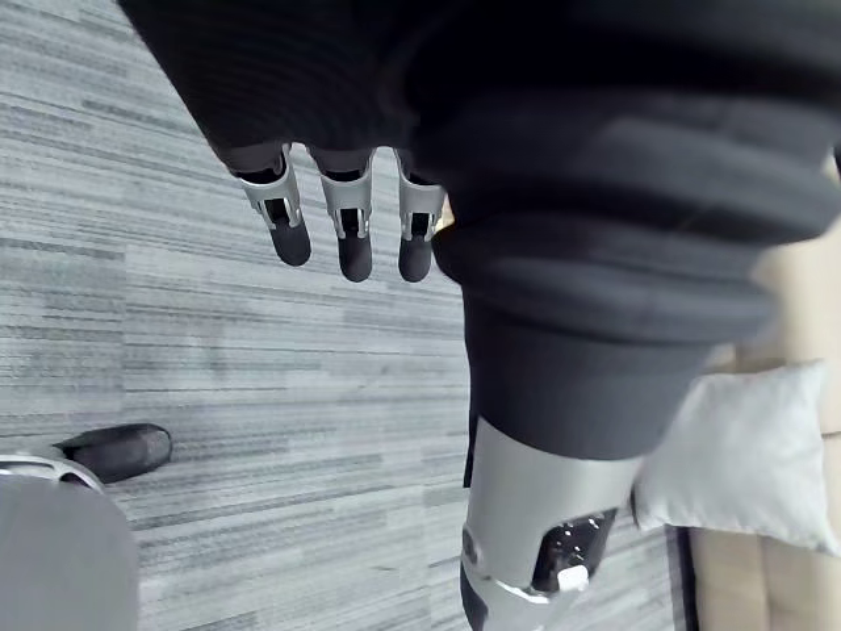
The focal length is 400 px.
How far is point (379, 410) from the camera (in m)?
0.696
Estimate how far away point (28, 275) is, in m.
0.480
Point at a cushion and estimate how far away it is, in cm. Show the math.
Position in the image: (737, 466)
Edges: (724, 375), (738, 532)
Apparent size = √((738 - 724)² + (532 - 375)²) = 158 px
Physical size ≈ 36.6 cm
Distance = focal length × physical size / apparent size = 400 × 36.6 / 158 = 92.7 cm
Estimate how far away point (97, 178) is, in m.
0.526
